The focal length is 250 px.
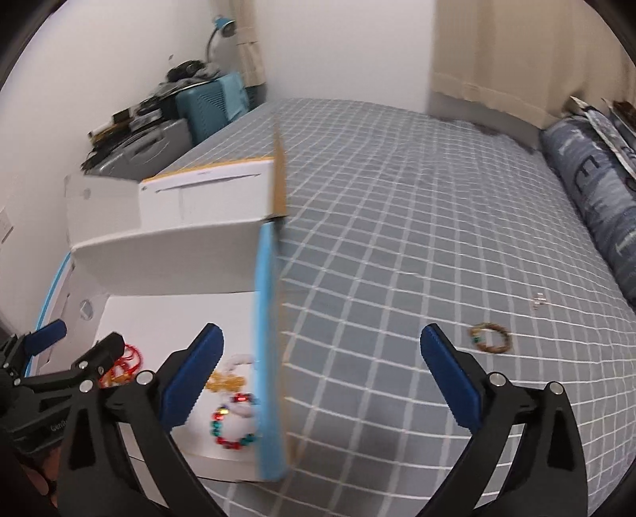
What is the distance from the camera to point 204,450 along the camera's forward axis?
0.180m

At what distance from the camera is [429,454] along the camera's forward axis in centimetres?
17.5

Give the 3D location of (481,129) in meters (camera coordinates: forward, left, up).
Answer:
(0.809, -0.695, 0.571)

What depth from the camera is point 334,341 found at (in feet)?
0.913

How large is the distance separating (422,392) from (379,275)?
6.98 inches

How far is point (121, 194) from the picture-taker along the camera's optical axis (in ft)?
1.180

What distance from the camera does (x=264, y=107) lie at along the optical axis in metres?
1.025

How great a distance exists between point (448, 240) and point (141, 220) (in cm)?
64.9

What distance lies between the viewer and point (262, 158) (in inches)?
17.77

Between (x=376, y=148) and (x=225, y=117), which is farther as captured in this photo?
(x=225, y=117)

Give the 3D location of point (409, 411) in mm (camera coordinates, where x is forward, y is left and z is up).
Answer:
(214, -91, -164)

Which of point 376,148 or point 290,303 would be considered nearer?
point 290,303

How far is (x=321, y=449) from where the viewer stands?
0.191 metres

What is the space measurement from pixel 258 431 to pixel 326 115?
105.1cm

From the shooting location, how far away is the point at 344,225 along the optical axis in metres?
0.436

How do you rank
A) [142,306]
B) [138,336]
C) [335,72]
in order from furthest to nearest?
[335,72], [142,306], [138,336]

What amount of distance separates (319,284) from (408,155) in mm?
579
